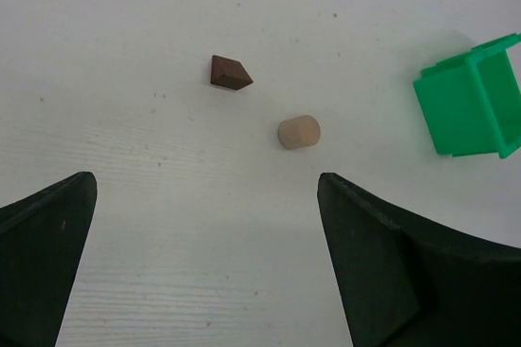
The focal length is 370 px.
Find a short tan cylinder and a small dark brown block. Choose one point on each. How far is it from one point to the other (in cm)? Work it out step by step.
Short tan cylinder: pixel (298, 132), depth ≈ 33.9 cm
Small dark brown block: pixel (229, 73), depth ≈ 32.7 cm
Gap in the image plane ≈ 8.2 cm
Depth gap = 33.9 − 32.7 = 1.2 cm
Total distance = √(gap in the image plane² + depth gap²) = √(8.2² + 1.2²) = 8.3 cm
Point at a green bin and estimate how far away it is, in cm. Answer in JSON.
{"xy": [469, 96], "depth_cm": 41.6}
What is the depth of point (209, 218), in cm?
31.7
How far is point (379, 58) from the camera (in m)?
0.448
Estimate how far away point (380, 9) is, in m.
0.461
